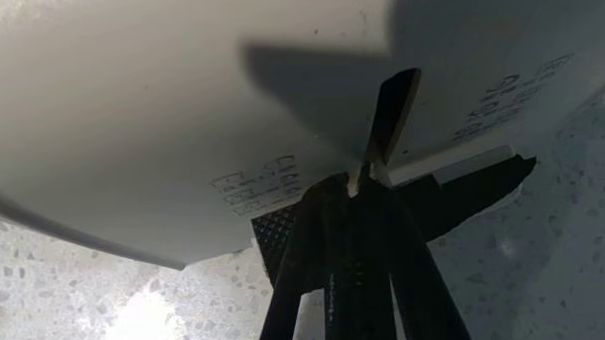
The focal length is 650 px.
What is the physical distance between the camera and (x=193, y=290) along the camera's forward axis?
0.219 m

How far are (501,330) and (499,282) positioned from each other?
0.017 m

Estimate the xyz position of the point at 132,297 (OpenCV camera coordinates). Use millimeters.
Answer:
(-59, 45, 220)

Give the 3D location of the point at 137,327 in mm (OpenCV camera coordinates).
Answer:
(-58, 55, 219)

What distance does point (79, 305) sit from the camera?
220 millimetres

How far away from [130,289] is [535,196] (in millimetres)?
146

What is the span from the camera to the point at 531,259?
8.82 inches

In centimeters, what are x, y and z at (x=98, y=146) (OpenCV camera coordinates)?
(-2.6, -0.3, 8.3)

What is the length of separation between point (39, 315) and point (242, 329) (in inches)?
2.83

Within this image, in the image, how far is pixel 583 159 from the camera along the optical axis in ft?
0.752

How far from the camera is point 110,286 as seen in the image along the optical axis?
0.220 m

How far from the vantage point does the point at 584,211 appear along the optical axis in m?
0.227

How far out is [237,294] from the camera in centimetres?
22.1

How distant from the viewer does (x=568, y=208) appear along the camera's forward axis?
227mm

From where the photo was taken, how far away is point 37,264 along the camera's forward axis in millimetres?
221

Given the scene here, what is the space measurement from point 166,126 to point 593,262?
18.8cm
